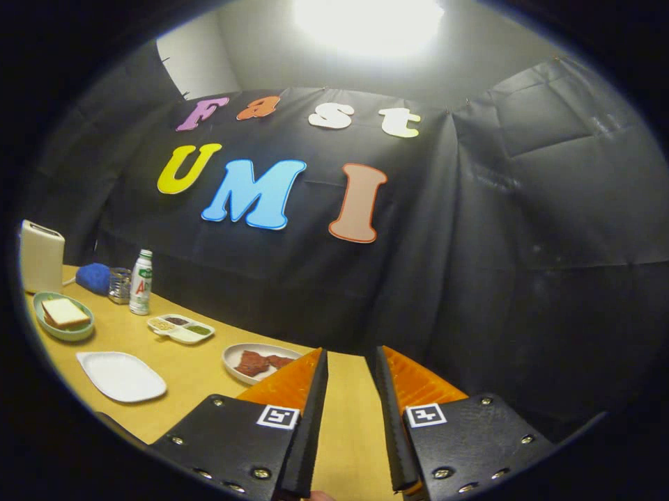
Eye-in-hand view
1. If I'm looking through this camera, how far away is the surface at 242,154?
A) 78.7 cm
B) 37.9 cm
A)
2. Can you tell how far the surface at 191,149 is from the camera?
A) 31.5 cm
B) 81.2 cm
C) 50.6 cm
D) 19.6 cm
B)
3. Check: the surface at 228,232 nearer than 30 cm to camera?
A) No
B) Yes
A)
